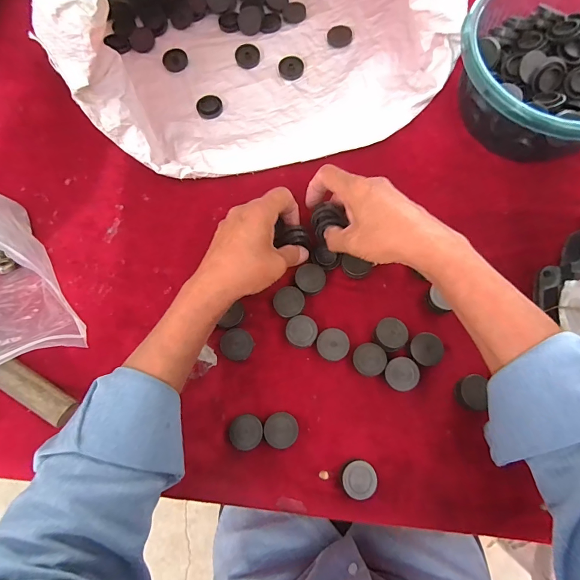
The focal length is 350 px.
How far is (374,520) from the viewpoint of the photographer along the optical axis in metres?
0.331

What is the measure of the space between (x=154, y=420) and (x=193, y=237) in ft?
0.711

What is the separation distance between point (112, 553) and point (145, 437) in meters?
0.079

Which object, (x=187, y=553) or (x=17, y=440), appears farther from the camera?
(x=187, y=553)

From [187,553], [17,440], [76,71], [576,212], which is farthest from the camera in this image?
[187,553]

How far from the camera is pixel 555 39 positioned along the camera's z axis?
39.4cm

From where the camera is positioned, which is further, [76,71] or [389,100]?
[389,100]

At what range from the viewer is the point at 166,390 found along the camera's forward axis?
28.1 cm

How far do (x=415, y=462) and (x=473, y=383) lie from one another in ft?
0.314

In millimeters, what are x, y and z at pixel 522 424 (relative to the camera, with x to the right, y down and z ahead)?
(176, 102, 265)

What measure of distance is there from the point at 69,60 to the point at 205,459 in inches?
15.18

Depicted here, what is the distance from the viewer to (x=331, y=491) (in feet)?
1.113

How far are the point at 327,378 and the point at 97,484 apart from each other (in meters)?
0.215

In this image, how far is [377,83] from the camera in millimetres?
451

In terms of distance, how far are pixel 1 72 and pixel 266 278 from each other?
1.675 feet

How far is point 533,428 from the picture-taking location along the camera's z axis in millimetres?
258

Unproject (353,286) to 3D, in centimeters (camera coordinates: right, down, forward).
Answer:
(7.2, -0.4, 39.4)

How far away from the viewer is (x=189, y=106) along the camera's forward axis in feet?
1.508

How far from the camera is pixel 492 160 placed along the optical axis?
1.395 feet

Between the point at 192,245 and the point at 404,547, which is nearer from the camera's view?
the point at 192,245

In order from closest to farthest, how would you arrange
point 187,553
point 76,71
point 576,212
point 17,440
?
1. point 76,71
2. point 17,440
3. point 576,212
4. point 187,553

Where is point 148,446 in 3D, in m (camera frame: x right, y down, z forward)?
(-0.108, 0.119, 0.267)

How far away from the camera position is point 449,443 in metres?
0.349
